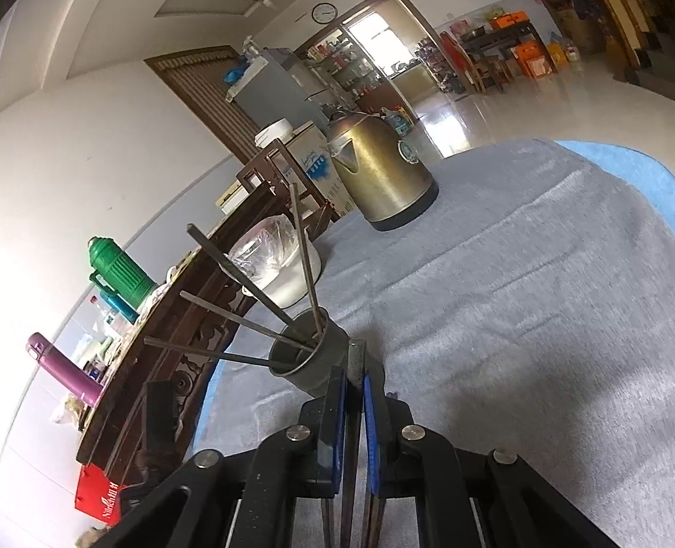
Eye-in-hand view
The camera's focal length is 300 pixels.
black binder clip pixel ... black binder clip not found
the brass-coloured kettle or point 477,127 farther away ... point 477,127
